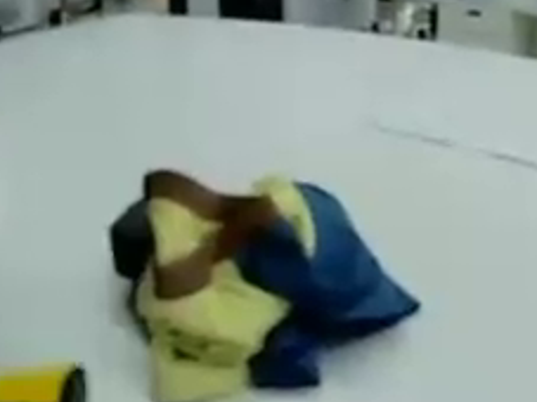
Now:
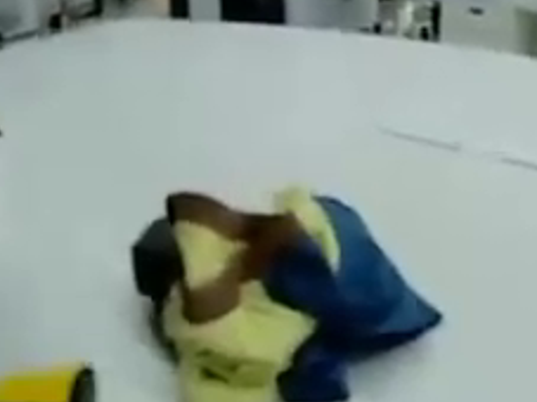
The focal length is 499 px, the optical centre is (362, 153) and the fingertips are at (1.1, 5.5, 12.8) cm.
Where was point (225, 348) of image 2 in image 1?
[195, 327]
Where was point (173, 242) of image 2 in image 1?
[147, 219]
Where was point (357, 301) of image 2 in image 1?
[331, 286]
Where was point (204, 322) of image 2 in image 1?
[174, 299]
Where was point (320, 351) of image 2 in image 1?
[294, 335]
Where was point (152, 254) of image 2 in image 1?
[130, 235]
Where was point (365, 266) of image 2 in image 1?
[342, 252]
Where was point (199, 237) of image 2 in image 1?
[172, 214]
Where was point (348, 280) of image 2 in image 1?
[324, 265]
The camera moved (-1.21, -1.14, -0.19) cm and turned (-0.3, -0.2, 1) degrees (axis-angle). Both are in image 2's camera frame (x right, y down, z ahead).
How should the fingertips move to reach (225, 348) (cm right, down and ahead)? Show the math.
In image 1: (195, 327)
Lens distortion: too large to triangulate
Depth by eye ≈ 24.6 cm
Right of the camera ≈ -7.3 cm
Down from the camera ≈ 10.5 cm
From the fingertips = (right, down, depth) − fingertips = (-7.3, 10.5, 24.6) − (1.1, 5.5, 12.8) = (-8.4, 5.0, 11.8) cm
If I closed now, would that point be between the fingertips? no
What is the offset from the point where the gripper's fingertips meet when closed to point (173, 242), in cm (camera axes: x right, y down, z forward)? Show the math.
In image 1: (147, 219)
Lens distortion: too large to triangulate
Depth by eye ≈ 31.7 cm
Right of the camera ≈ -12.8 cm
Down from the camera ≈ 6.0 cm
From the fingertips = (right, down, depth) − fingertips = (-12.8, 6.0, 31.7) − (1.1, 5.5, 12.8) = (-13.9, 0.5, 18.9) cm
If I closed now, would that point be between the fingertips? no
